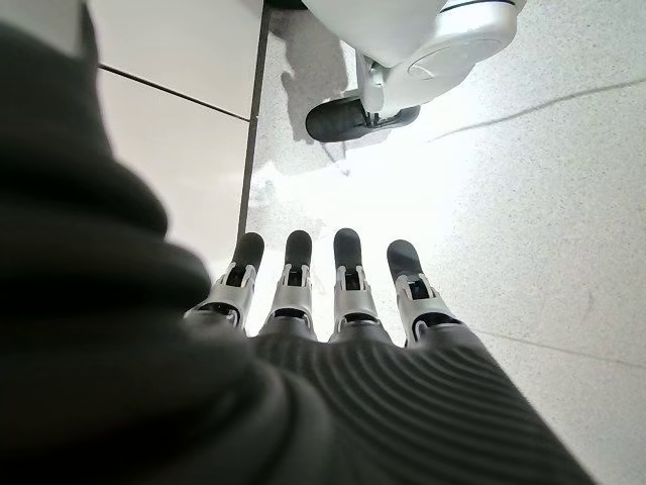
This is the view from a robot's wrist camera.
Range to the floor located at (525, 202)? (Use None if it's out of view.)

50.0 cm

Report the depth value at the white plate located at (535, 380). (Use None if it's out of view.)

None

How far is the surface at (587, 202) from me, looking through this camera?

48.1 cm

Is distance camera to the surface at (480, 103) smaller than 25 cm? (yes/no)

No

